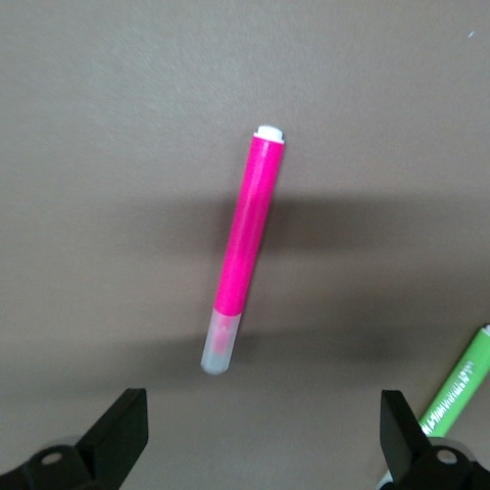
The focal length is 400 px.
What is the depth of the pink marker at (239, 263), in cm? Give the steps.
True size ≈ 13.4 cm
Edge pixels: (214, 374), (272, 126)
Size in pixels = √((272 − 214)² + (374 − 126)²) = 255 px
Distance from the camera = focal length × true size / size in pixels = 400 × 13.4 / 255 = 21.0 cm
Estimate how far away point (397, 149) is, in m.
0.20
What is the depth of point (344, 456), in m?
0.24
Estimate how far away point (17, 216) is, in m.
0.19
